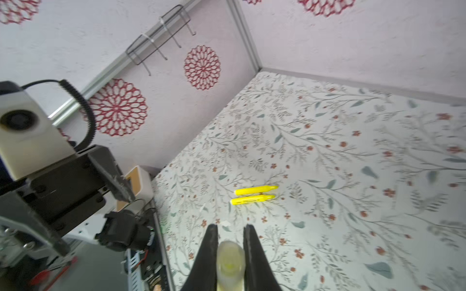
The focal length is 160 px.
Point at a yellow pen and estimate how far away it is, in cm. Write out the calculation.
Location: (266, 188)
Opposite edges: (234, 193), (278, 186)
Apparent span = √((278 − 234)² + (193 − 186)²) = 45 px
Actual span ≈ 12.0 cm
Depth = focal length × actual span ÷ apparent span = 160 × 12.0 ÷ 45 = 42.7 cm
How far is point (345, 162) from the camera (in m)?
0.376
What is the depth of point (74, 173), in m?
0.176
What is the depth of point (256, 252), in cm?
6.4
